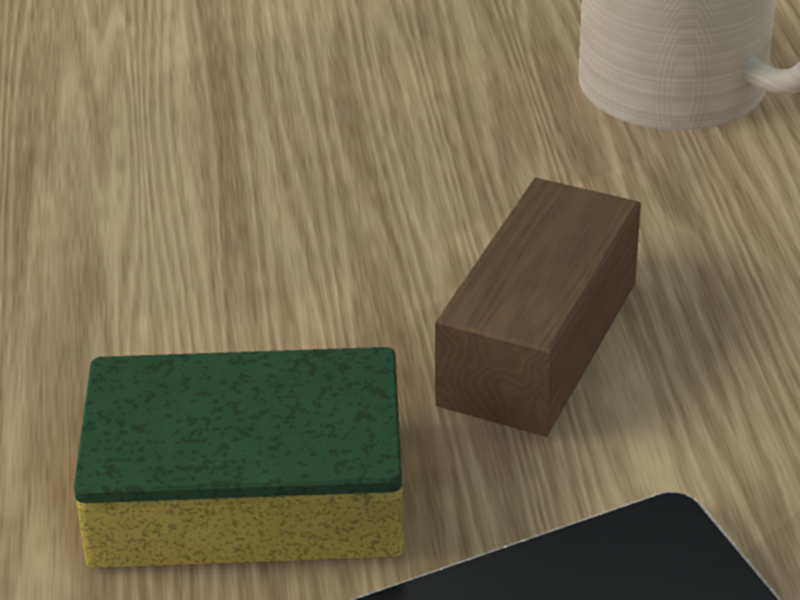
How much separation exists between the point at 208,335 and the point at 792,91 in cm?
25.4

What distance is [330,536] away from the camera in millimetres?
611

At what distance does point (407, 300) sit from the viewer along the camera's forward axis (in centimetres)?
72.3

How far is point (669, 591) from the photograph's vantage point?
59.6 centimetres

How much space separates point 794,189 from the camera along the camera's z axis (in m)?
0.774

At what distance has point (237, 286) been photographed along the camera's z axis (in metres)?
0.731

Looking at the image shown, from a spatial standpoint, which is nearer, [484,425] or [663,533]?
[663,533]

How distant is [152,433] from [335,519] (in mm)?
63

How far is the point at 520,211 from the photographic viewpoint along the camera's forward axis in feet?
2.294

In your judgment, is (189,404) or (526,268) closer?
(189,404)

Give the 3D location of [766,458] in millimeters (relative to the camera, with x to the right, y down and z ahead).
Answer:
(120, 52, 653)

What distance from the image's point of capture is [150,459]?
0.607 m

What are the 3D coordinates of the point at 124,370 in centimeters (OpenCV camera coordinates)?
(-8.8, 2.3, 64.0)

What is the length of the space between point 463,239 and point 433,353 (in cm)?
6.8

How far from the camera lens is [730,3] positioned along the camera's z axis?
775mm

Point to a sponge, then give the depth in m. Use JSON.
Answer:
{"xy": [240, 457], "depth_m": 0.607}

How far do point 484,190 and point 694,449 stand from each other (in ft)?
0.537

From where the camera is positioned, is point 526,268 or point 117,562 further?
point 526,268
